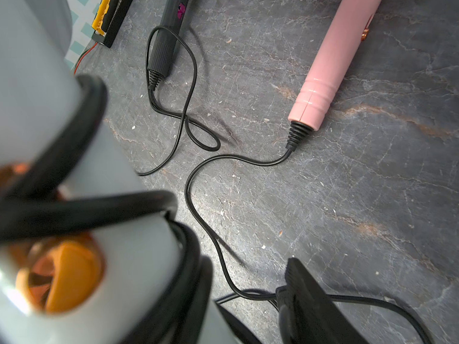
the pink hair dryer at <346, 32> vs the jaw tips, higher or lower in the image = Higher.
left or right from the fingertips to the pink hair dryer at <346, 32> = Right.
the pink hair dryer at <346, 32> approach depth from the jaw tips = 17 cm.
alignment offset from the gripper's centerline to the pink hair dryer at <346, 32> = Right: 13 cm; up: 11 cm.
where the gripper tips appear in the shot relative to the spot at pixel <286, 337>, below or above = Above.
